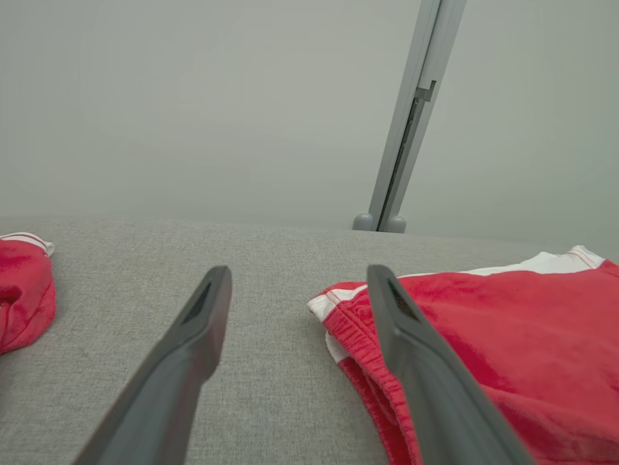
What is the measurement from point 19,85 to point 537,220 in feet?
3.413

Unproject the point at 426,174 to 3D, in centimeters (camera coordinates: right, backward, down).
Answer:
(23.8, -70.2, -11.6)

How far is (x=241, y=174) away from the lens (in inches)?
26.20

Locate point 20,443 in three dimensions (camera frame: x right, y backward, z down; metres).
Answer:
(-0.134, -0.147, 0.098)

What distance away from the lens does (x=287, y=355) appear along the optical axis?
21.0 centimetres

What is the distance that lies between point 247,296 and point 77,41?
1.783ft

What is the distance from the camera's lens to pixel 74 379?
0.586 ft

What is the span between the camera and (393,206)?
735mm

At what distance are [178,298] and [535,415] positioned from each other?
22.4 cm

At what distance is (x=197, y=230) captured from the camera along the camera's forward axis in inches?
13.76

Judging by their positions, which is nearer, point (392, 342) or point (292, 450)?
point (392, 342)

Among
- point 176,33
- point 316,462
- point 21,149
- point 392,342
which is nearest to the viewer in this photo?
point 392,342

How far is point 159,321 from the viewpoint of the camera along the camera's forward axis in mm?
223

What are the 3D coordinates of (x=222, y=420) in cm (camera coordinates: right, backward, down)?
(-4.4, -16.9, 9.6)

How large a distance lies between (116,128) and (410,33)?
526 mm

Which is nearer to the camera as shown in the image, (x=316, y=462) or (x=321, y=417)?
(x=316, y=462)

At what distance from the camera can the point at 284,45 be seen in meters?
0.566

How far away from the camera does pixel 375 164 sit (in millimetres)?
682

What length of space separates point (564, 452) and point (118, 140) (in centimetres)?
70.5

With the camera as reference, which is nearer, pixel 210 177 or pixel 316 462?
pixel 316 462

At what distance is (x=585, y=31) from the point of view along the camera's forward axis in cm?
58.6

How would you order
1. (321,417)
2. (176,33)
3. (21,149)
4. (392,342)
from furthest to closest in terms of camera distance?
(21,149) > (176,33) > (321,417) > (392,342)

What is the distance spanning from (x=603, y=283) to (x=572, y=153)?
538mm
